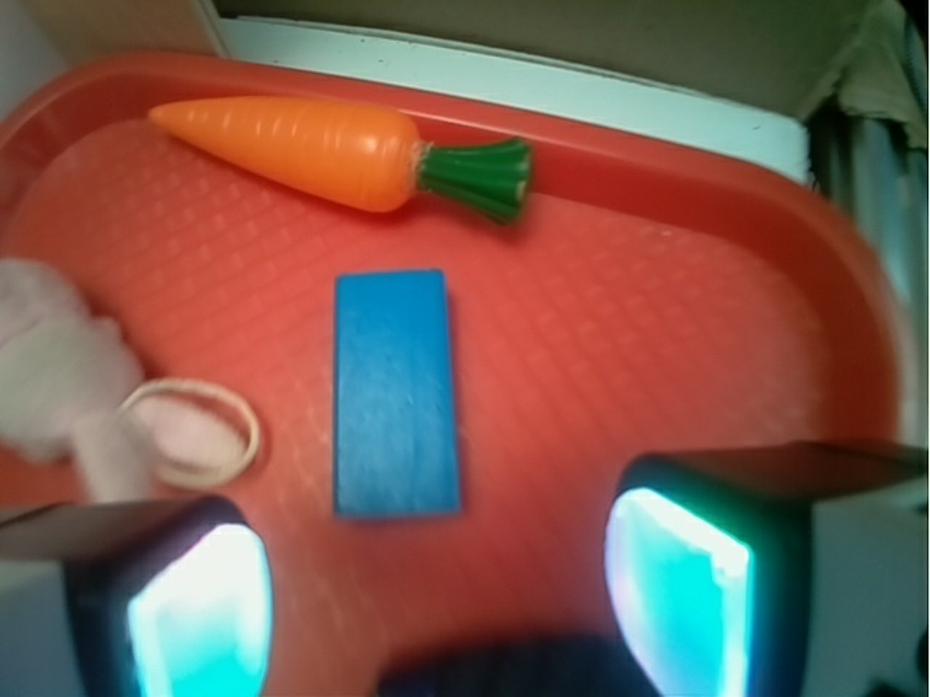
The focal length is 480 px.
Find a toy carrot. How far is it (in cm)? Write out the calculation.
Location: (359, 156)
Edge pixels: (327, 198), (349, 103)
Size in pixels = √((349 - 327)² + (198 - 103)²) = 98 px
Physical size ≈ 2.7 cm
Distance = focal length × physical size / size in pixels = 480 × 2.7 / 98 = 13.2 cm
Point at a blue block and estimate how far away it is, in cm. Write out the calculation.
Location: (395, 456)
Edge pixels: (387, 273), (398, 515)
Size in pixels = √((398 - 387)² + (515 - 273)²) = 242 px
Physical size ≈ 6.2 cm
Distance = focal length × physical size / size in pixels = 480 × 6.2 / 242 = 12.3 cm
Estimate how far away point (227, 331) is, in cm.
14.0
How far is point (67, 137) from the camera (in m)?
0.166
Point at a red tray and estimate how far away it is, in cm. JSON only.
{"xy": [676, 298], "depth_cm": 13.8}
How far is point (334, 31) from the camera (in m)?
0.185
